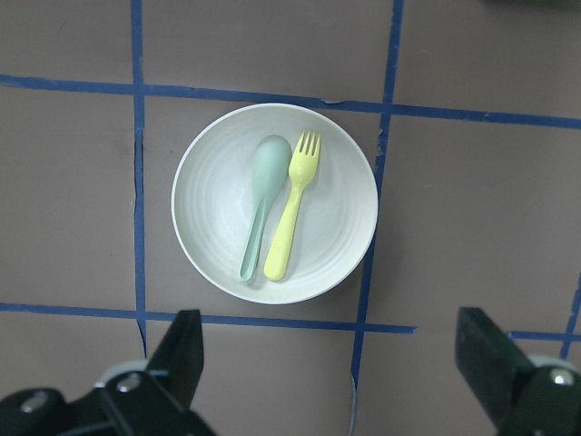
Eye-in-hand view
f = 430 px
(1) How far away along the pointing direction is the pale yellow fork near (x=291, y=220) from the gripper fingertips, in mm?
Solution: 264 millimeters
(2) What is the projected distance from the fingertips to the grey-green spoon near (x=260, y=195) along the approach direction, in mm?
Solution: 260 millimeters
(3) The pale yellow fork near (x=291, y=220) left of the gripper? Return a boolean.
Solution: true
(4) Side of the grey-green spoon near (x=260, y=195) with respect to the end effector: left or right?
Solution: left
